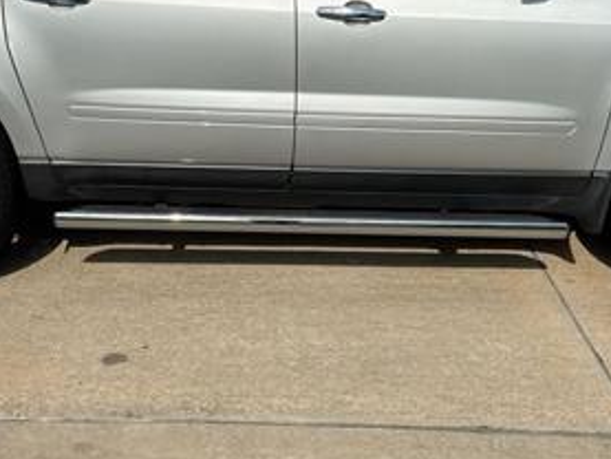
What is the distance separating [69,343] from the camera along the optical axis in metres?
3.91

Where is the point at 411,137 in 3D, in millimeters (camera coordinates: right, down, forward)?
(410, -355, 4140)

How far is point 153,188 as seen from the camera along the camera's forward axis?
14.0 ft

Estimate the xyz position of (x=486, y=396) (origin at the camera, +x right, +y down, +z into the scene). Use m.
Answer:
(0.61, 0.56, 3.61)

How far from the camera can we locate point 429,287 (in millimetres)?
4519

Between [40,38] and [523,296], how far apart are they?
2218 millimetres

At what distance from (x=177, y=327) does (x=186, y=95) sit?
89 cm

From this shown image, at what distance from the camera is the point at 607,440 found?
3.34 m

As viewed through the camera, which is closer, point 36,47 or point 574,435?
point 574,435

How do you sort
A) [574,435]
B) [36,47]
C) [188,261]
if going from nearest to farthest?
[574,435]
[36,47]
[188,261]

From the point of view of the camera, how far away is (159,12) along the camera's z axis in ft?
13.0

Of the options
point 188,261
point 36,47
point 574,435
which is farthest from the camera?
point 188,261

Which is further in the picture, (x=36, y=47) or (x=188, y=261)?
(x=188, y=261)

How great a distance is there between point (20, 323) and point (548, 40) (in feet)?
7.49

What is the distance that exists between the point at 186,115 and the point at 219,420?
1277 mm

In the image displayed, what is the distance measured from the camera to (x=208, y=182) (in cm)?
423

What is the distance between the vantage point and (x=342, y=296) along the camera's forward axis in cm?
439

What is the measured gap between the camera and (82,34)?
3970 millimetres

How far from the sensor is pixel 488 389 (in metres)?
3.66

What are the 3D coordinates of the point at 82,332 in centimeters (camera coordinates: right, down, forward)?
(-84, 39, 400)

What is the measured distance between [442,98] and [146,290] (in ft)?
4.75

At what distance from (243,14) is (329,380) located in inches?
54.7
